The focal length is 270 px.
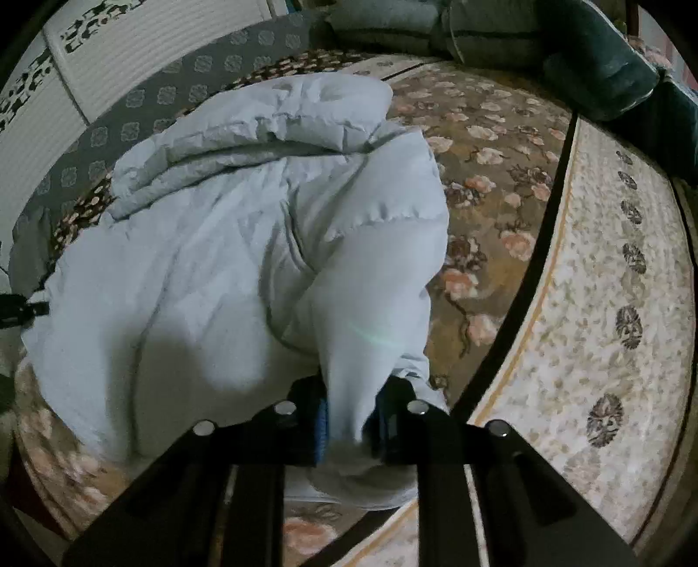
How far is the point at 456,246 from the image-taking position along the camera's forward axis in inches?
9.23

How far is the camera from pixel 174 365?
0.156 metres

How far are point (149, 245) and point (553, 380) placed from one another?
0.443m

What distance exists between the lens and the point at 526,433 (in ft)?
0.491

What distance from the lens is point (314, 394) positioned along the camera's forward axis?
0.295 feet

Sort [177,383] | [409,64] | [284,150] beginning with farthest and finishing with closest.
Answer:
[409,64], [284,150], [177,383]

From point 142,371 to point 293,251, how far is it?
0.155 meters

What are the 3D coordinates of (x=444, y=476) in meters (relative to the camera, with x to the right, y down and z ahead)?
(0.023, 0.046, 0.050)

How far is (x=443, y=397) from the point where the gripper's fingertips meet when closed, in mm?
93

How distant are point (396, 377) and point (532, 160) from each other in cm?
36.2

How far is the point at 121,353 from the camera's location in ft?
0.570

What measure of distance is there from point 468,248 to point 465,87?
45.3 cm

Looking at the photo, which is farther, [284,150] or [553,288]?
[284,150]

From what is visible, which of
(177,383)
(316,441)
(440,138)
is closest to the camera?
(316,441)

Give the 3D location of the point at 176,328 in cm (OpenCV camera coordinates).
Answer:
(-12.6, 3.0, 16.7)

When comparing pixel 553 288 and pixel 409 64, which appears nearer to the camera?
pixel 553 288

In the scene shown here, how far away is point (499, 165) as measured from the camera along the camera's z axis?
0.279 meters

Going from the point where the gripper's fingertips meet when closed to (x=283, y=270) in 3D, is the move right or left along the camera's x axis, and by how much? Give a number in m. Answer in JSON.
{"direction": "left", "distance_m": 0.047}

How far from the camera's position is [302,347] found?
0.157 meters

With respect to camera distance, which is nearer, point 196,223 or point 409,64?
point 196,223

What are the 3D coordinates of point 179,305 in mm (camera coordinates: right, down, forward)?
(-130, 14, 178)

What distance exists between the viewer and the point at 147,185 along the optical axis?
1.001 feet

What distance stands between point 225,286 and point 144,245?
191mm

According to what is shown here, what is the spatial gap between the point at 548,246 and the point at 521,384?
14.5cm

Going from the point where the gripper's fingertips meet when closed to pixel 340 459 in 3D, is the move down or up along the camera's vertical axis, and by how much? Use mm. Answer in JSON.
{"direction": "down", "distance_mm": 30}

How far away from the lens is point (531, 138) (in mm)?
303

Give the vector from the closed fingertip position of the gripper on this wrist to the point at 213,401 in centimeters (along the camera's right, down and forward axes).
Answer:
(-8.8, 3.7, 1.6)
